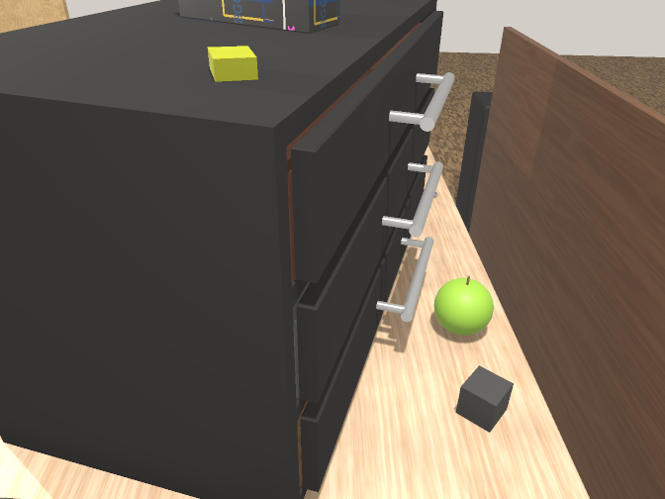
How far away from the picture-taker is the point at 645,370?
75.1cm

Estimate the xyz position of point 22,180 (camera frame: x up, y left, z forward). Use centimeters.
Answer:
(3.5, 15.8, 27.7)

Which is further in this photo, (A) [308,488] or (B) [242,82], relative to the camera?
(A) [308,488]

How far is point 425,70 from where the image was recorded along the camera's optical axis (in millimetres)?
551

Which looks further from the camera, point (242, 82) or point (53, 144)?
point (242, 82)

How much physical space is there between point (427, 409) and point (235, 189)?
30.3 cm

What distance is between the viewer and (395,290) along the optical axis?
60.6 cm

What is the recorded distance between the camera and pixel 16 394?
38.8 centimetres

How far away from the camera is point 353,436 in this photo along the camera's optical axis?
1.427 ft

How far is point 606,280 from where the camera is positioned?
860 mm

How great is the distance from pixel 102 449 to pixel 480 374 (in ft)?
0.992

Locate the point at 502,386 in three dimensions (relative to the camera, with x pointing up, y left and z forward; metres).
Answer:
(-0.115, -0.143, 0.437)

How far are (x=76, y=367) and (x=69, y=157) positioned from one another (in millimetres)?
155

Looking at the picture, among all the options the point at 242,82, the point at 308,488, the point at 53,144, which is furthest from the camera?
the point at 308,488

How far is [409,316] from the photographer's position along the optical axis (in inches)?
18.97

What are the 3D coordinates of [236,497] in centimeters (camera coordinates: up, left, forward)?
(-17.4, 6.7, 37.4)

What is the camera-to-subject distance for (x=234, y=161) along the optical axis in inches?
9.15

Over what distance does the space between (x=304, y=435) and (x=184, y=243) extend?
0.523 feet

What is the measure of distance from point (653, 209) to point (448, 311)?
42.4 cm

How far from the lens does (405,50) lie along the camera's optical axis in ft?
1.400

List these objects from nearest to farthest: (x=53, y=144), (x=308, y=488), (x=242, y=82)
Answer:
(x=53, y=144), (x=242, y=82), (x=308, y=488)

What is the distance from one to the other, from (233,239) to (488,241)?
4.372 ft
